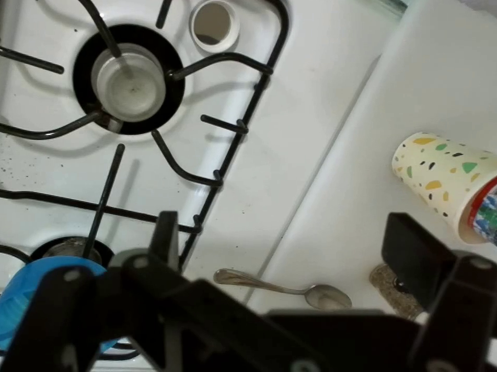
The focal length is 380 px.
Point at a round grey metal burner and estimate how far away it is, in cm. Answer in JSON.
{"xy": [126, 76], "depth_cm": 33.4}
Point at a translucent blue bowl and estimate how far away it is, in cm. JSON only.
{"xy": [6, 315], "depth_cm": 32.8}
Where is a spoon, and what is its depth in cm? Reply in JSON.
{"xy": [323, 297], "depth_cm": 50.8}
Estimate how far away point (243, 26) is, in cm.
35.3
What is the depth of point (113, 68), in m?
0.327
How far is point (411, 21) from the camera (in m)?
0.373
